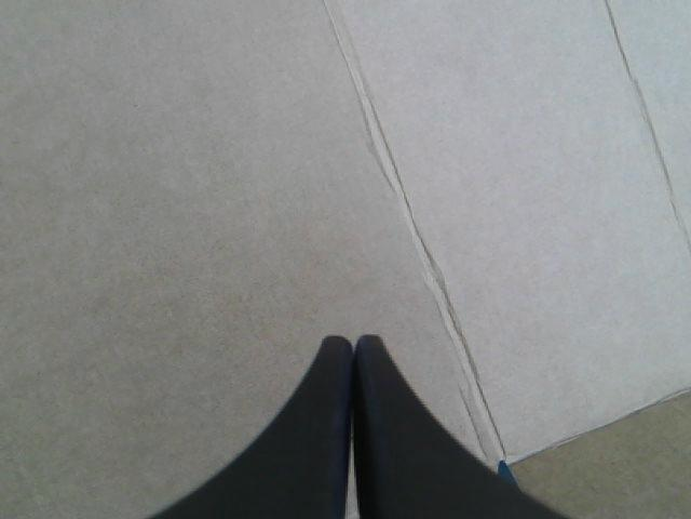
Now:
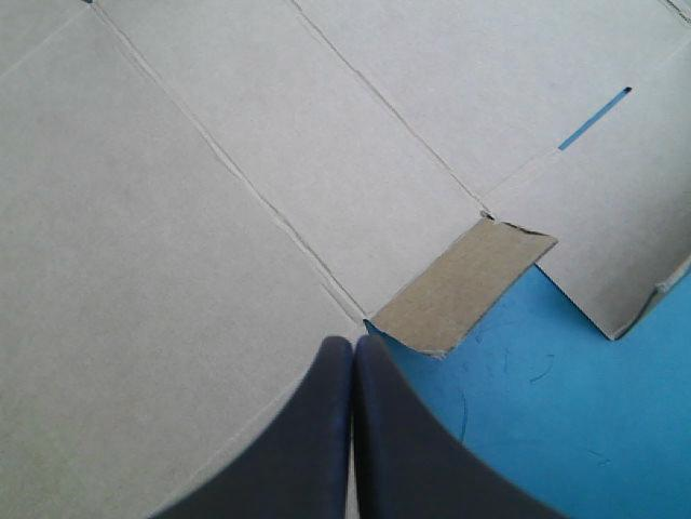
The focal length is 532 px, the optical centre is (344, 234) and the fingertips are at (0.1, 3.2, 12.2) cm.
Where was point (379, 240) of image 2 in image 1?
[564, 357]
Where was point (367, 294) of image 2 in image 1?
[518, 427]
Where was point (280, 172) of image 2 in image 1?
[457, 202]
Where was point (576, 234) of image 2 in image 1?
out of view
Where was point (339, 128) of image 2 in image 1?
[572, 163]
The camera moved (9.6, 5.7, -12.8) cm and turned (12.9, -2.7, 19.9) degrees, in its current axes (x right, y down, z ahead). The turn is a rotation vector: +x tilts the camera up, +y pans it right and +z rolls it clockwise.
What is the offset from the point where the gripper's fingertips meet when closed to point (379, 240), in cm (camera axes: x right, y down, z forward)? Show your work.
In image 1: (564, 357)
Lens distortion: small
Without the rotation = (564, 357) rotated by (-12.9, 2.7, -19.9) degrees = (662, 397)
Shift in x = 662 - 379 = 283 px
Pixels from centre = 662 - 344 = 318 px
Depth = (focal length * move right - pixels from centre * move ahead) / shift = (532 * 9.6 - 318 * (-12.8)) / 283 = (5107.2 - (-4070.4)) / 283 = 9177.6 / 283 = 32.4 cm
Right of the camera = (x - centre x) * depth / focal length = (379 - 344) * 32.4 / 532 = 2.1 cm
Down from the camera = (y - centre y) * depth / focal length = (240 - 234) * 32.4 / 532 = 0.4 cm
From the fingertips = (right, down, depth) - fingertips = (2.1, 0.4, 32.4) - (0.1, 3.2, 12.2) = (2.0, -2.8, 20.2) cm
Would closing now pinch that exact spot? no
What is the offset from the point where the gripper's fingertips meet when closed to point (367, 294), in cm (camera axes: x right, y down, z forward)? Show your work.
In image 1: (518, 427)
Lens distortion: small
Without the rotation = (518, 427) rotated by (-12.9, 2.7, -19.9) degrees = (650, 492)
Shift in x = 650 - 367 = 283 px
Pixels from centre = 650 - 344 = 306 px
Depth = (focal length * move right - pixels from centre * move ahead) / shift = (532 * 9.6 - 306 * (-12.8)) / 283 = (5107.2 - (-3916.8)) / 283 = 9024 / 283 = 31.9 cm
Right of the camera = (x - centre x) * depth / focal length = (367 - 344) * 31.9 / 532 = 1.4 cm
Down from the camera = (y - centre y) * depth / focal length = (294 - 234) * 31.9 / 532 = 3.6 cm
From the fingertips = (right, down, depth) - fingertips = (1.4, 3.6, 31.9) - (0.1, 3.2, 12.2) = (1.3, 0.4, 19.7) cm
Would closing now pinch that exact spot? no
